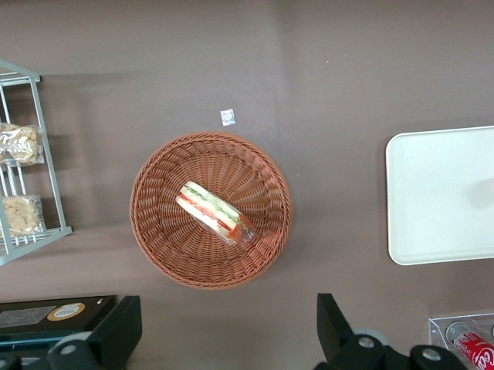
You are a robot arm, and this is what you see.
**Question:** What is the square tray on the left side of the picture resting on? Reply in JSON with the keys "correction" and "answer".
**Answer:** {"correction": "The tray is on the right side of the picture, not the left.", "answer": "It is resting on a plain grey-brown surface."}

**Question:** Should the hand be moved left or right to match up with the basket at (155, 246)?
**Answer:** left

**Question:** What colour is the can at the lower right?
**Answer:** Red with white lettering

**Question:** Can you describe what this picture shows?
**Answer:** A wrapped sandwich lies in a round woven basket on a plain surface, with a wire rack of packaged food to the left, a pale tray to the right, and black gripper parts along the bottom edge.

